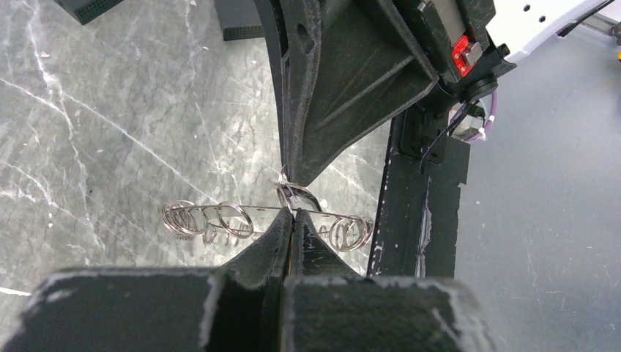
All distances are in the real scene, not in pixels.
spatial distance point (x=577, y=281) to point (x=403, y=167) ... 311 mm
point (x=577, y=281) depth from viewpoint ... 460 mm
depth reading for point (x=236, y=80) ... 426 mm
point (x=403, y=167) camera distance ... 445 mm
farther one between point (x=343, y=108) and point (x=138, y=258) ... point (x=138, y=258)
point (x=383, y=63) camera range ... 124 mm
